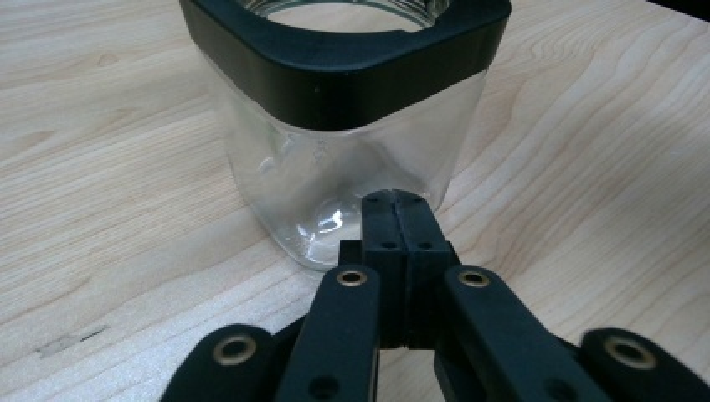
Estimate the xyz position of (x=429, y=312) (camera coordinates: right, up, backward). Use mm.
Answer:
(17, -26, -86)

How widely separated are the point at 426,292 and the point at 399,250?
12 millimetres

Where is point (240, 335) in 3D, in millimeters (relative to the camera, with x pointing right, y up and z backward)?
(-19, -22, -60)

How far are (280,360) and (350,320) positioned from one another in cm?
1.4

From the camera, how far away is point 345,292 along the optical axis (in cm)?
7.0

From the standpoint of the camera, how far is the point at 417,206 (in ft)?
0.386

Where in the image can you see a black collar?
(352, 62)

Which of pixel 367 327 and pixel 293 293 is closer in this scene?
pixel 367 327

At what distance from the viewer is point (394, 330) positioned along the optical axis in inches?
3.40

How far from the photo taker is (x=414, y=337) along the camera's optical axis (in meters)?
0.087

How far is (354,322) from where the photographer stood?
0.061 metres

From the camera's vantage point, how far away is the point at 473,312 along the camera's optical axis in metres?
0.063

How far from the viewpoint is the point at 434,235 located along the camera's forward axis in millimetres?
90

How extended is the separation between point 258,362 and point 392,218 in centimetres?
6.1

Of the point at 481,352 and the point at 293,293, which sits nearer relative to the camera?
the point at 481,352

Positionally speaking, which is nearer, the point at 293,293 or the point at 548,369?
the point at 548,369

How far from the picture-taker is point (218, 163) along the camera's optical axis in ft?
0.815

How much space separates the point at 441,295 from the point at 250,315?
0.123m
